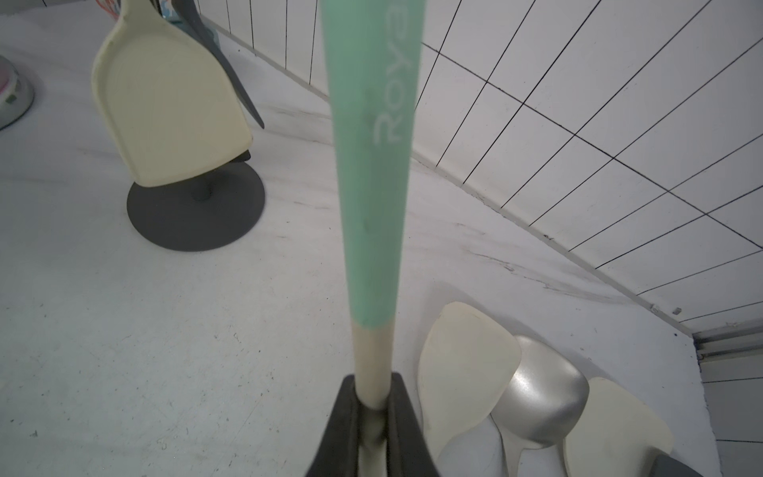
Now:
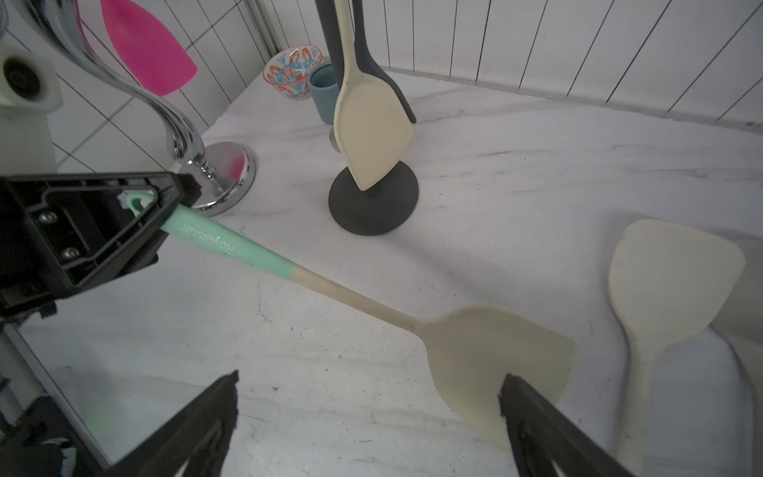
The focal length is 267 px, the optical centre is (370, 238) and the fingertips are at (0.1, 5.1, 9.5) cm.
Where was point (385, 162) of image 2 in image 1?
[195, 160]
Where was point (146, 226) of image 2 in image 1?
out of view
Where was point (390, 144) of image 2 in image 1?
[207, 139]
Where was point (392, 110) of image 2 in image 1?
[223, 96]
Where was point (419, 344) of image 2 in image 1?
[183, 418]
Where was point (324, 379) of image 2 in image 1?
out of view
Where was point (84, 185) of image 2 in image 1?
out of view
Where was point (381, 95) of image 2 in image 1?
[207, 67]
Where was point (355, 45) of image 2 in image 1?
out of view
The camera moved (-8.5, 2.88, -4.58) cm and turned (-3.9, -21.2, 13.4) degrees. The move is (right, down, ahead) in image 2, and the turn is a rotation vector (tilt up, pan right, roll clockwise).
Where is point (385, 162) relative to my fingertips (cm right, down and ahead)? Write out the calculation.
In image 1: (195, 160)
Lens distortion: small
Corrected for the turn = (195, 160) rotated by (3.9, 21.2, -13.4) degrees = (298, 180)
Shift in x = 298 - 385 = -87 px
Pixels from centre = 298 - 370 = -72 px
Depth = (focal length * move right - pixels from centre * move ahead) / shift = (267 * (-8.5) - (-72) * (-4.58)) / (-87) = (-2269.5 - 329.76) / (-87) = -2599.26 / (-87) = 29.9 cm
Right of the camera: about 1.7 cm
Down from the camera: about -7.9 cm
From the fingertips = (right, down, depth) - fingertips = (1.7, -7.9, 29.9) - (0.1, 5.1, 9.5) = (1.6, -13.0, 20.4) cm
Is that point where the fingertips would close? no
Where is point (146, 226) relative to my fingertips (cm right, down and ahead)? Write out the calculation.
In image 1: out of view, so can't triangulate
Depth: about 15.0 cm
Right of the camera = (x - centre x) * depth / focal length = (146 - 370) * 15.0 / 267 = -12.6 cm
Down from the camera = (y - centre y) * depth / focal length = (226 - 238) * 15.0 / 267 = -0.7 cm
From the fingertips = (right, down, depth) - fingertips = (-12.6, -0.7, 15.0) - (0.1, 5.1, 9.5) = (-12.7, -5.8, 5.5) cm
Is that point where the fingertips would close? no
